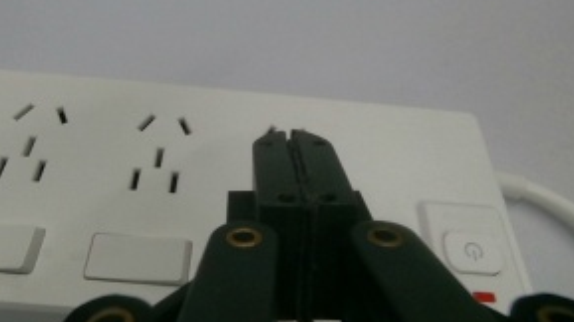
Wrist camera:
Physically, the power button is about 0.018 m in length.
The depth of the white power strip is 0.133 m.
